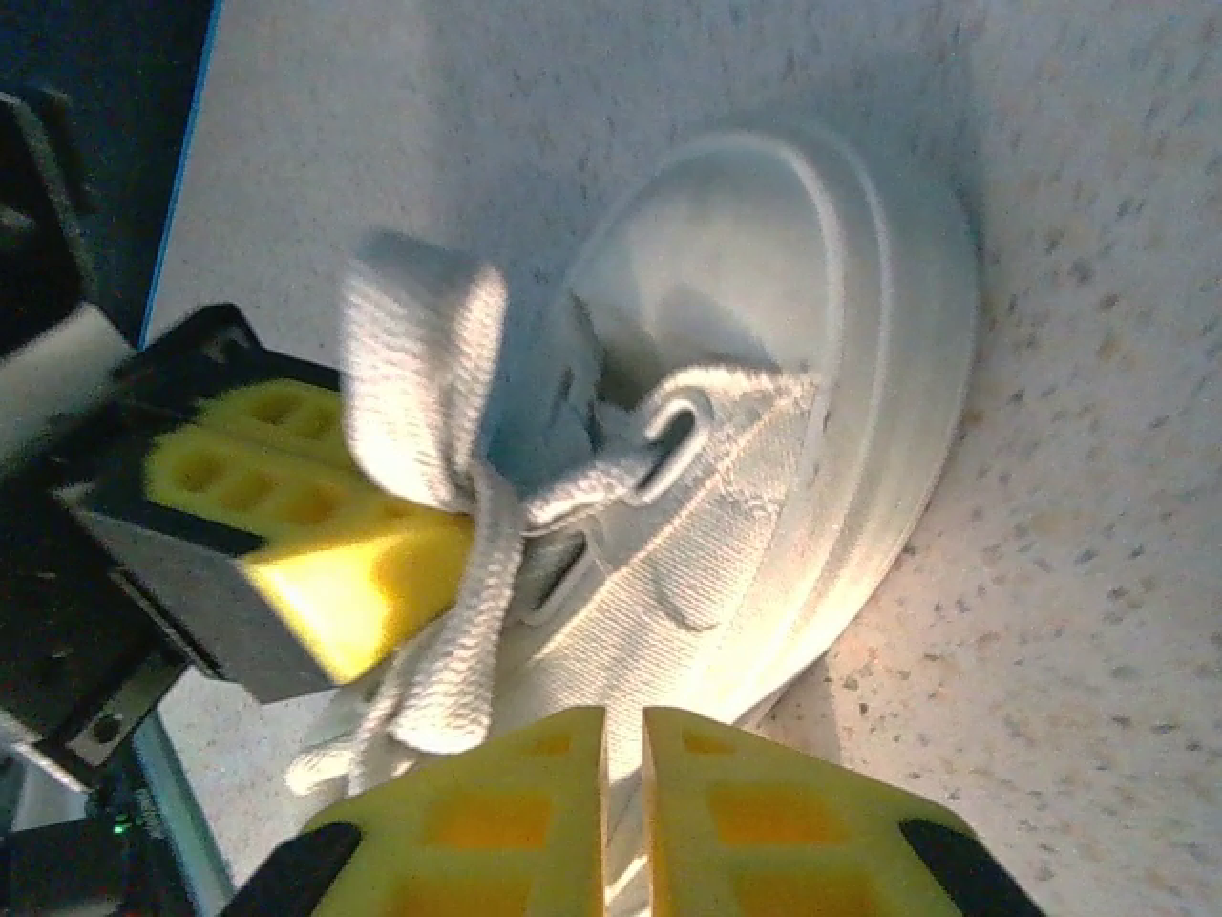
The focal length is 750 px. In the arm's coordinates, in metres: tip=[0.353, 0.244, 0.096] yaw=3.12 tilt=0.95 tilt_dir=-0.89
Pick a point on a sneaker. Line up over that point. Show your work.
Sneaker: pixel (694, 453)
Going straight down, the gripper lands at: (898, 693)
Gap right in the image ≈ -0.013 m
Gap up in the image ≈ 0.045 m
Image right, in the arm's axes = (cos(yaw), sin(yaw)) = (cos(3.12), sin(3.12)) = (-1.000, 0.022)
Image up, in the arm's axes = (-sin(yaw), cos(yaw)) = (-0.022, -1.000)
Move = gap right · image right + gap up · image up = -0.013 · (-1.000, 0.022) + 0.045 · (-0.022, -1.000) = (0.012, -0.045) m
Goal = tip + move = (0.353, 0.244) + (0.012, -0.045) = (0.365, 0.199) m
Length of the move = √(0.012² + (-0.045)²) = 0.047 m
Lined up before moving (within 0.02 m)? 0.047 ≥ 0.02, so no
